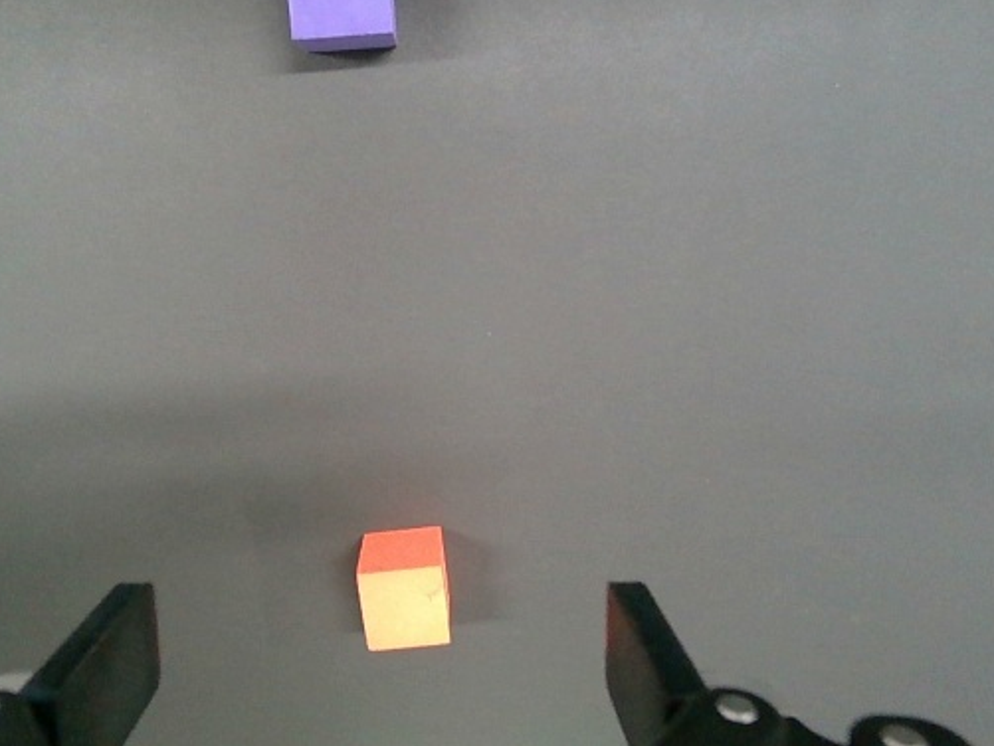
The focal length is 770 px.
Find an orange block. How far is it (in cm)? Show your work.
Location: (404, 598)
Endpoints: (397, 531), (409, 647)
Size in the image = √((409 − 397)² + (647 − 531)²) = 117 px
Real size ≈ 8.2 cm
Distance = focal length × real size / size in the image = 770 × 8.2 / 117 = 54.0 cm
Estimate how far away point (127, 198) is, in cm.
53.3
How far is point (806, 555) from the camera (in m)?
0.58
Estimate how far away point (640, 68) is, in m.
0.51
